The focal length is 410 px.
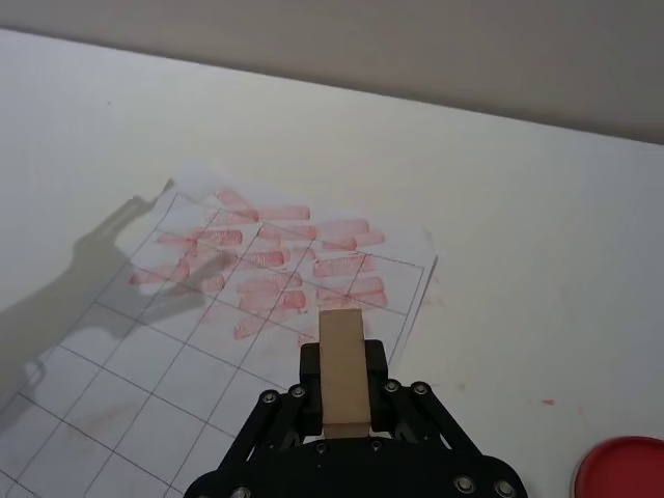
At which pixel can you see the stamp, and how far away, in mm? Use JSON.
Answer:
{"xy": [342, 374], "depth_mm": 151}

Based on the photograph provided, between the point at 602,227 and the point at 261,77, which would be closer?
the point at 602,227

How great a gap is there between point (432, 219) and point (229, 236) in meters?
0.142

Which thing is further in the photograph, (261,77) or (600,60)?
(261,77)

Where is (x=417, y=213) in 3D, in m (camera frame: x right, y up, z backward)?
(0.059, 0.025, -0.280)

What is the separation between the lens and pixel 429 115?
13.04 inches

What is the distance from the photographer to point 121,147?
1.162 ft

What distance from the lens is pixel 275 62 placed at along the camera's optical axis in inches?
15.04

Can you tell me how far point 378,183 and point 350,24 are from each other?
0.134m

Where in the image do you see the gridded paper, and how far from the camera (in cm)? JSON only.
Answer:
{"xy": [176, 362], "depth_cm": 25.2}

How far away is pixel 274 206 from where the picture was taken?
30.1 cm

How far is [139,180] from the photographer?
0.333 m

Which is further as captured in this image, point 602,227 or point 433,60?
point 433,60

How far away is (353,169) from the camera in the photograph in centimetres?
30.9

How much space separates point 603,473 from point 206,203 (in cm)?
28.9

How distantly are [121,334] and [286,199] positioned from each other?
0.474ft

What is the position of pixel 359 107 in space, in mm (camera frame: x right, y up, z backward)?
(24, 121, -347)

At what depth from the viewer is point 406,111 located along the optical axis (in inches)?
13.26

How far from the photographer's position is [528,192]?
0.275 meters
